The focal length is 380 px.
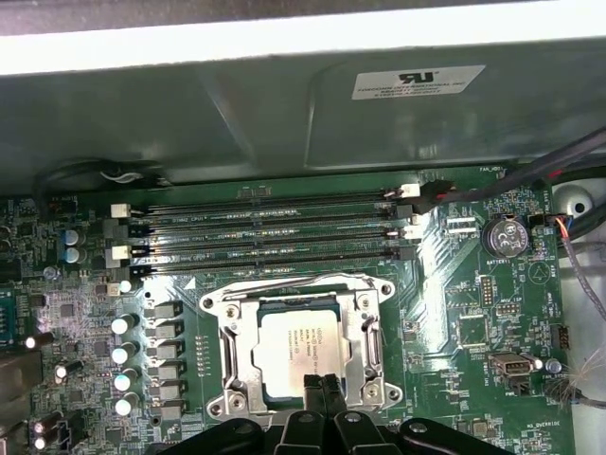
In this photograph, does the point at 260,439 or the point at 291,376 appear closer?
the point at 260,439

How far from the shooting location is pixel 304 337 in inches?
7.46

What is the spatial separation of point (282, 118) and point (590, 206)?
0.203 meters

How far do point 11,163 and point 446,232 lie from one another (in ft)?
0.664

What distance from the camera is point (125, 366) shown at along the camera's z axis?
195mm

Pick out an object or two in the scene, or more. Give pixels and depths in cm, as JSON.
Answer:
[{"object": "cpu cover", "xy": [295, 296], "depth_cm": 19.1}, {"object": "round coin battery", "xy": [504, 238], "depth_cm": 19.6}]

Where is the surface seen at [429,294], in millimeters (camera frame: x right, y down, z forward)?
(67, 33, 200)

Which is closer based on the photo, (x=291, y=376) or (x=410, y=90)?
(x=410, y=90)

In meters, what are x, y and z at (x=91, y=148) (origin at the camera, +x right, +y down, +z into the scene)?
(-0.080, -0.032, 0.140)

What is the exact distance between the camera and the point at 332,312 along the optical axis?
0.624 feet

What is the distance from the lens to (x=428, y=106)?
0.365 feet

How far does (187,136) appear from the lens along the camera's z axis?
0.435 feet

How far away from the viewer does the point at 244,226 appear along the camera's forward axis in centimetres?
19.8

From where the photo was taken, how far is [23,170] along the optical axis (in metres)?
0.157

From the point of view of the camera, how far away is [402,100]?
105mm

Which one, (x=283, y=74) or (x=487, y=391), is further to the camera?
(x=487, y=391)

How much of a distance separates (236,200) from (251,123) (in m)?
0.082

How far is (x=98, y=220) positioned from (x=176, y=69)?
0.172m
